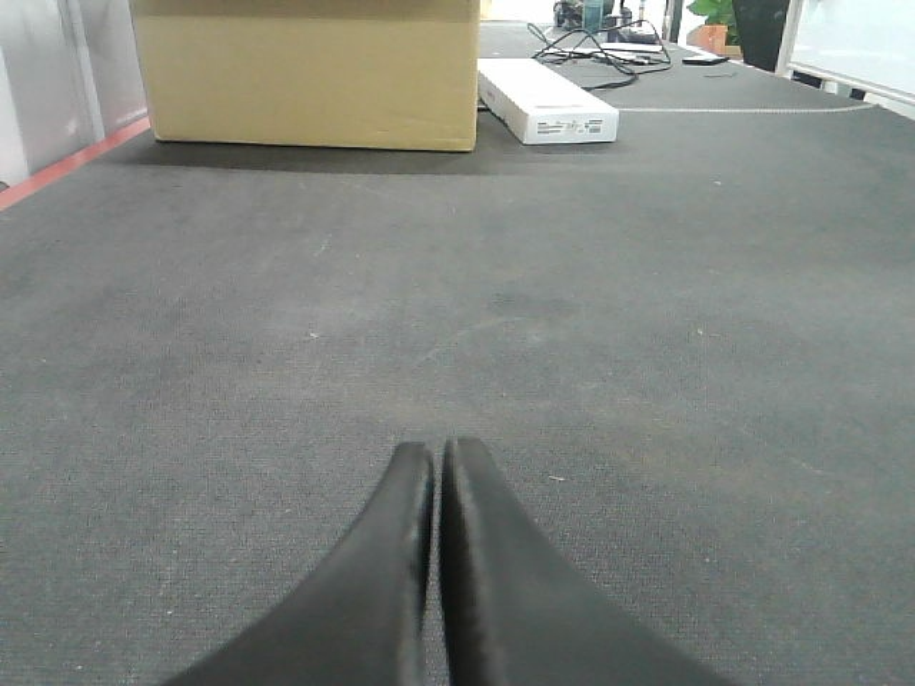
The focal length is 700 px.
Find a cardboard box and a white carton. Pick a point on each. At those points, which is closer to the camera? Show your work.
Cardboard box: pixel (308, 70), depth ≈ 94.7 cm
White carton: pixel (548, 107), depth ≈ 105.1 cm
Compare the depths: 94.7 < 105.1
Answer: cardboard box
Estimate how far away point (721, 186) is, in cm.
85.4
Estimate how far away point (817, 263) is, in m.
0.636
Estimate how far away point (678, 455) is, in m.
0.386
